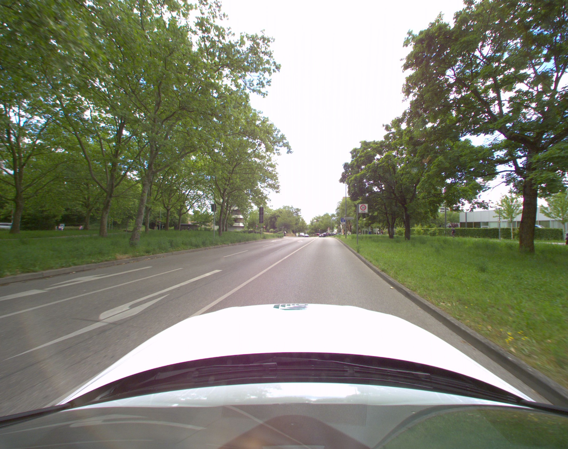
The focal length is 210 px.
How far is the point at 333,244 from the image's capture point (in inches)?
693

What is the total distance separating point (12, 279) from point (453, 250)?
1583cm

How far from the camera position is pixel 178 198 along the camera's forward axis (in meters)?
38.4

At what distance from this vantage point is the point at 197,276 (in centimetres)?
646

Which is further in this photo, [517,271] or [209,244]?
[209,244]

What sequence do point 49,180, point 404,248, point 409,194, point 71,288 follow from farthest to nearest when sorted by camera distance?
point 49,180 → point 409,194 → point 404,248 → point 71,288

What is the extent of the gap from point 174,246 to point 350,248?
10434 mm

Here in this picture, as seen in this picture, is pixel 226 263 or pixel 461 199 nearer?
pixel 226 263

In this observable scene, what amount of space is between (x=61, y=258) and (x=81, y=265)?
89 centimetres

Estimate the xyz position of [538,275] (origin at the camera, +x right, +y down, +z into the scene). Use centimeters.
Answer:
(631, 130, 536)

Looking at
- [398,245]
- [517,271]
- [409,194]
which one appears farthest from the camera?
[409,194]

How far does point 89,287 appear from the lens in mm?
5233

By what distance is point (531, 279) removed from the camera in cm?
499

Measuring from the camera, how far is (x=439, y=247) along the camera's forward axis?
11928 mm

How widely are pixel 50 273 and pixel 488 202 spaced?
14033 millimetres

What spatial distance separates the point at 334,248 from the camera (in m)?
14.6

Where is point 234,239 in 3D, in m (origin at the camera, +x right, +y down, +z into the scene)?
(-4.66, 1.42, 18.57)

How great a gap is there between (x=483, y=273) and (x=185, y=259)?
10.8m

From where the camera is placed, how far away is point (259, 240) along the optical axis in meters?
23.8

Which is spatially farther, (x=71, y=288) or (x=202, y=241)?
(x=202, y=241)

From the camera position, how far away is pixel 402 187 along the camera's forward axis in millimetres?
18854

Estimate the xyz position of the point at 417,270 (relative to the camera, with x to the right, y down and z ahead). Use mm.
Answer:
(3755, 1354, 6178)

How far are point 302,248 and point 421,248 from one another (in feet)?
22.3
